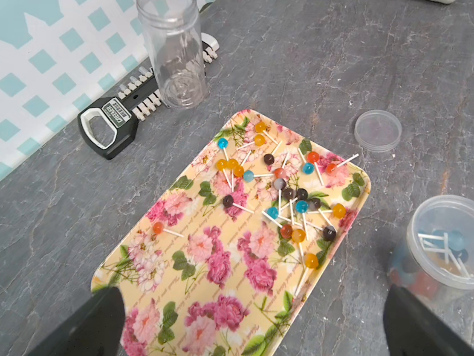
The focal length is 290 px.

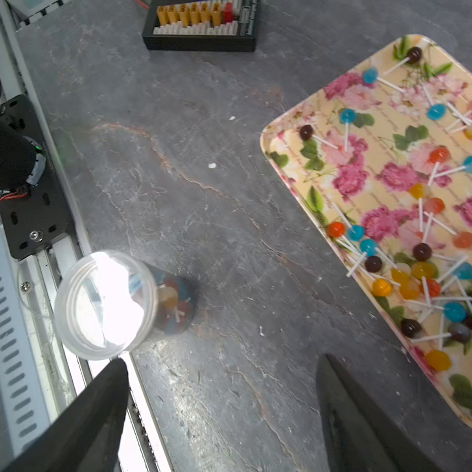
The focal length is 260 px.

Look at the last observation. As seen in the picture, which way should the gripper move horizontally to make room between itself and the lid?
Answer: right
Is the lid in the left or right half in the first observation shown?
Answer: right
